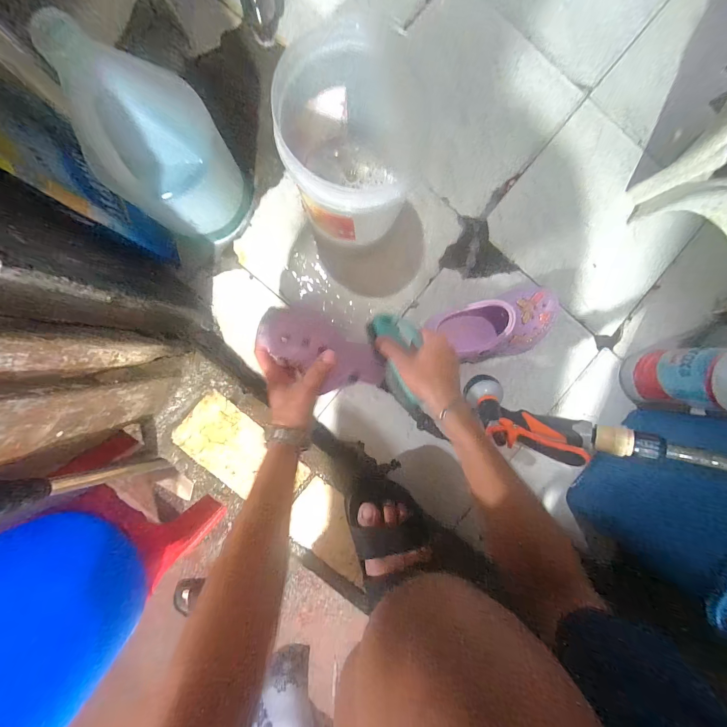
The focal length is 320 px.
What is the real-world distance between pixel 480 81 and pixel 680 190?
350 millimetres

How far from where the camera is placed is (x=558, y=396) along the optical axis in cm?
55.9

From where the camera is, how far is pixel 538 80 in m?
0.538

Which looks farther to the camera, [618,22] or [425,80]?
[618,22]

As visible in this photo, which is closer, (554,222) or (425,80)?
(425,80)

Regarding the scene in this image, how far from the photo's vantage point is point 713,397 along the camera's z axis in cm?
43.5

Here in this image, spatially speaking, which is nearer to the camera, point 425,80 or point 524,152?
point 425,80

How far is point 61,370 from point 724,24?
3.521 feet

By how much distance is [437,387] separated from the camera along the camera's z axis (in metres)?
0.396

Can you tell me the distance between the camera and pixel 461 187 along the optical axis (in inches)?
21.08

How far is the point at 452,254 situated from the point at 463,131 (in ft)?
0.642

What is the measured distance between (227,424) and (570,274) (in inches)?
24.28

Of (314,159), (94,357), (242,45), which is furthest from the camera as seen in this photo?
(242,45)

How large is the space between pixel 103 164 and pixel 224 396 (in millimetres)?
307

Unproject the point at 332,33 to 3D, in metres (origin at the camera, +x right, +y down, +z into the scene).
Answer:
(-0.031, -0.338, 0.329)

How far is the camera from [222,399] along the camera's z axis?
49.4 cm

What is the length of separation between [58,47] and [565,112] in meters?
0.678

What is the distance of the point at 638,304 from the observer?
0.559 metres

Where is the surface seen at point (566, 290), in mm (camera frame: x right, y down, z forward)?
(349, -125, 552)

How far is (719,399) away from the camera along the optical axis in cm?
43.3

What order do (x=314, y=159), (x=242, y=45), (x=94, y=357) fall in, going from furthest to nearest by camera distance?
(x=242, y=45) → (x=314, y=159) → (x=94, y=357)

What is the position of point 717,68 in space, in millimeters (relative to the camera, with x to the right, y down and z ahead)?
(598, -498, 543)

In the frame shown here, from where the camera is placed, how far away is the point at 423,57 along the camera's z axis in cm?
49.6
